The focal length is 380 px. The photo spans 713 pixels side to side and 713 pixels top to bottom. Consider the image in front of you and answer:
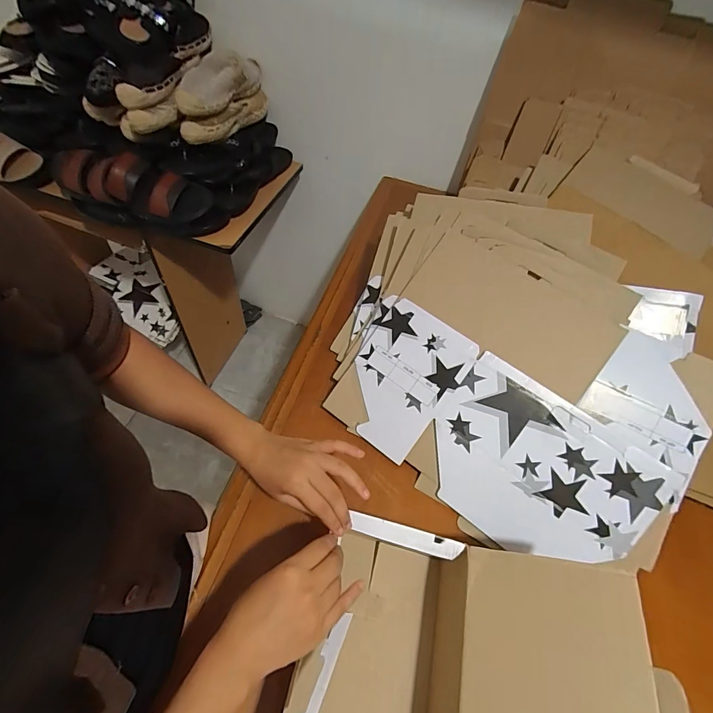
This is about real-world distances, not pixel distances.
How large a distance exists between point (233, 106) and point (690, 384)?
94.2 cm

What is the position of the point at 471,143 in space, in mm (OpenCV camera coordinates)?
(264, -488, 880)

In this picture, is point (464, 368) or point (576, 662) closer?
point (576, 662)

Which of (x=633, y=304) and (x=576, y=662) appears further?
(x=633, y=304)

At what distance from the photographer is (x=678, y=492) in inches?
18.21

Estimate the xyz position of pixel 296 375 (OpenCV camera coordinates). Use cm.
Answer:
(-9.7, 3.1, 61.8)

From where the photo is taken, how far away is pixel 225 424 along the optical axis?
16.28 inches

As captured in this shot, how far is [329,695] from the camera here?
39.4 centimetres

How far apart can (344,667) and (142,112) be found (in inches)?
37.16

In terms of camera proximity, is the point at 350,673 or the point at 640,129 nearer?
the point at 350,673

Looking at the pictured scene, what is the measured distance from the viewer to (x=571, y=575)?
358 millimetres

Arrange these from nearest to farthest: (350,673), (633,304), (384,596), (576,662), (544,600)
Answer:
(576,662), (544,600), (350,673), (384,596), (633,304)

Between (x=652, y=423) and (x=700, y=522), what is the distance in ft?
0.65

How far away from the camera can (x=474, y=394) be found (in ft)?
1.72

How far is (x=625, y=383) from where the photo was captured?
48.9 cm

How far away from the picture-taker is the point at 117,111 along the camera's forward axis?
2.505 feet

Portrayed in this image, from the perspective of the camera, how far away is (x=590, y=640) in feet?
1.07

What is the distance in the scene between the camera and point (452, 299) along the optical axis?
1.899 ft

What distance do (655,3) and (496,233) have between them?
1.750 feet

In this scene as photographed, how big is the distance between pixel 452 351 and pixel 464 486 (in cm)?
18.4

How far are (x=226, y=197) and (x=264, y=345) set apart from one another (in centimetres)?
73.2

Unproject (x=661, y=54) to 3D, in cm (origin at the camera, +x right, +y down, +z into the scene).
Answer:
(54.3, -53.7, 68.1)

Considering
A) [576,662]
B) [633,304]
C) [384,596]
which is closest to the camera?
[576,662]
